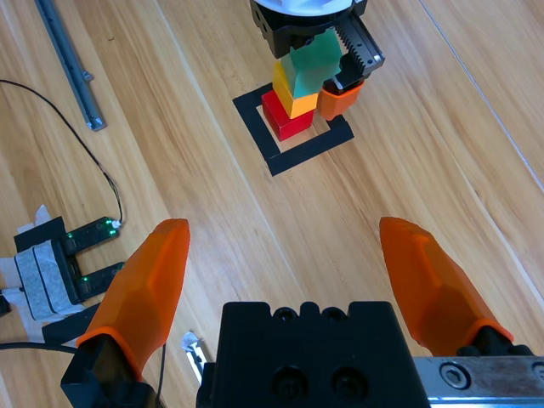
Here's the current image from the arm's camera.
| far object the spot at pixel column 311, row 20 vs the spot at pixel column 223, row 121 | spot at pixel column 223, row 121 |
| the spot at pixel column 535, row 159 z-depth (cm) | 36.5 |
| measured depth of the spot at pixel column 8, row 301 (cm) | 34.7 |
